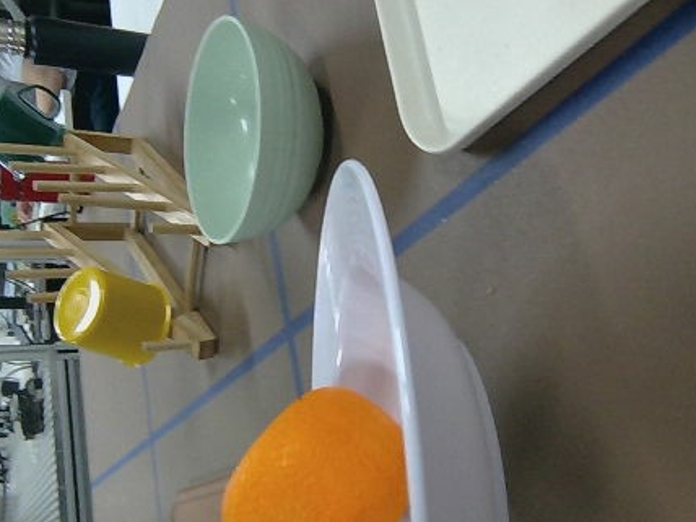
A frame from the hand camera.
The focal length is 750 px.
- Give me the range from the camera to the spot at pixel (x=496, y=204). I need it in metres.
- Depth: 0.315 metres.
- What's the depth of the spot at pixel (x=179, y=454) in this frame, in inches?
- That's 28.6 inches.
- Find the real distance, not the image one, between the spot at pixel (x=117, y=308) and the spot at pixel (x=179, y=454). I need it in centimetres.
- The distance is about 18.9 centimetres.
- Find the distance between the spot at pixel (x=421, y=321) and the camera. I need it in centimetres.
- Its depth is about 18.0 centimetres.
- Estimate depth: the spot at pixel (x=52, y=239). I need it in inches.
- It's 31.7 inches away.
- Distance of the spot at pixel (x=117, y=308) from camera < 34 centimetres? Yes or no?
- no
